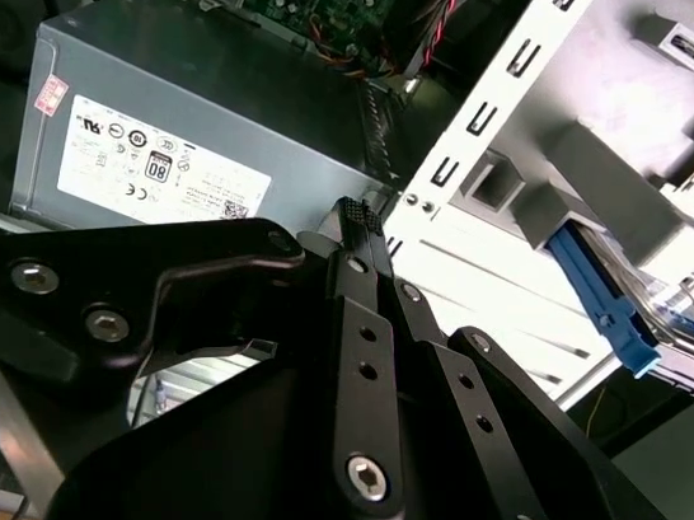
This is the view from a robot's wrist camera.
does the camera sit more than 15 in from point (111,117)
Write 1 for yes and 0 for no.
0

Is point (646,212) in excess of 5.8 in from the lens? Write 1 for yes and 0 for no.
1

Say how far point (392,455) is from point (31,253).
I get 2.4 in.

